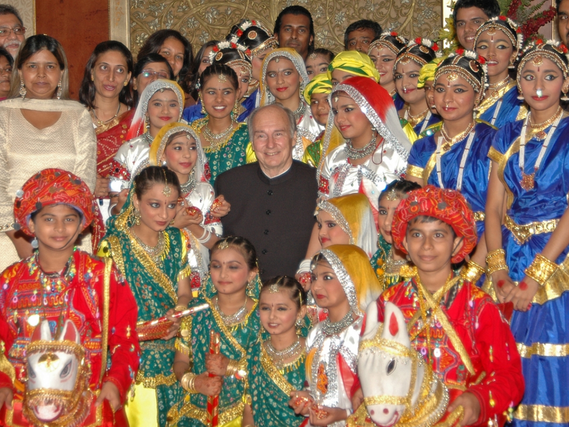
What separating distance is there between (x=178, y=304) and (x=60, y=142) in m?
1.22

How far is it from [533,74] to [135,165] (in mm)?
2607

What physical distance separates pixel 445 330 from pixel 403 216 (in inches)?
20.3

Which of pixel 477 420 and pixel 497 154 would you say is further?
pixel 497 154

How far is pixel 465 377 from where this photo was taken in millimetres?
3024

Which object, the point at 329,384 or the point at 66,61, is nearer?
the point at 329,384

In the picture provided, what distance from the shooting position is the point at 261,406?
12.4 ft

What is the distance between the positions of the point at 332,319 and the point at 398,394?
114cm

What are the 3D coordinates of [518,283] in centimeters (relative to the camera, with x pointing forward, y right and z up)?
(367, 117, -35)

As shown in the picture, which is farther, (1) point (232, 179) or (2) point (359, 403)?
(1) point (232, 179)

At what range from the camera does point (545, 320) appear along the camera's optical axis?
3645 mm

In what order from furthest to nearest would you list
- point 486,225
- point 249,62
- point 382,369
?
point 249,62 → point 486,225 → point 382,369

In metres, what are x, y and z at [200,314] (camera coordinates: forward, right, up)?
(4.07, -0.47, -0.56)

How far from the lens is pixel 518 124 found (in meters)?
3.96

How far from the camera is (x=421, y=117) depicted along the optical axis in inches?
209

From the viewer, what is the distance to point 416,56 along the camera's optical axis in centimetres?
519

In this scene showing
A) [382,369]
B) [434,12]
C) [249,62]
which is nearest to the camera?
[382,369]

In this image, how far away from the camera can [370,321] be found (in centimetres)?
269

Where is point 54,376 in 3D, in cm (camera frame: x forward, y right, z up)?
(270, -85, -60)

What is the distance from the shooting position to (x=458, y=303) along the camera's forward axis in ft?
10.2

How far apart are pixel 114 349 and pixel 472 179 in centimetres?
222

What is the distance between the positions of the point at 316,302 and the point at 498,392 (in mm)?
1207

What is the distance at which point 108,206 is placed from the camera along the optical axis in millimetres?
5141
